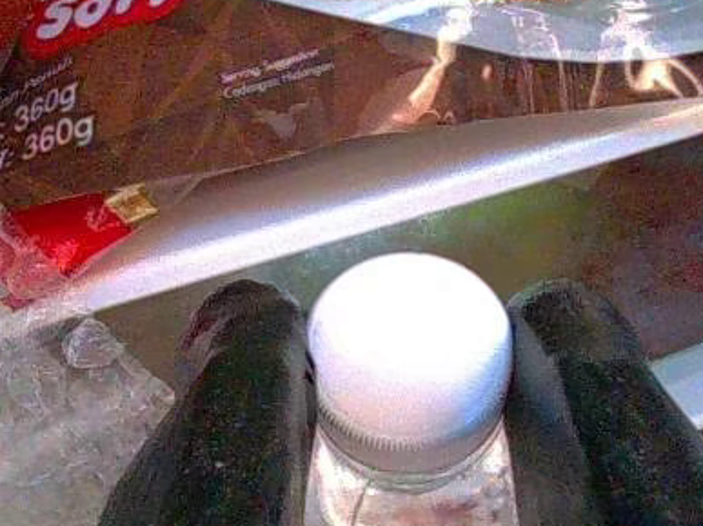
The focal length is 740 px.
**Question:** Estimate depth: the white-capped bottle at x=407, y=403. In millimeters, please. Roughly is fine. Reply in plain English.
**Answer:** Approximately 89 mm.

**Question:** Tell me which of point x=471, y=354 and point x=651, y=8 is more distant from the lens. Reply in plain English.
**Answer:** Point x=651, y=8 lies farther out.

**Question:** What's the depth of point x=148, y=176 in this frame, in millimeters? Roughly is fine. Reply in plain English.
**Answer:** That's 153 mm.

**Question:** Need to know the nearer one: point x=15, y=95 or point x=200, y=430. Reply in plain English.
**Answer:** Point x=200, y=430 is closest.

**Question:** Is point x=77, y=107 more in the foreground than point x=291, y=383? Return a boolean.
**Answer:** False

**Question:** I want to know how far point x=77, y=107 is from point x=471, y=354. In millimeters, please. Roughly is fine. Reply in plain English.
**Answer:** ~108 mm

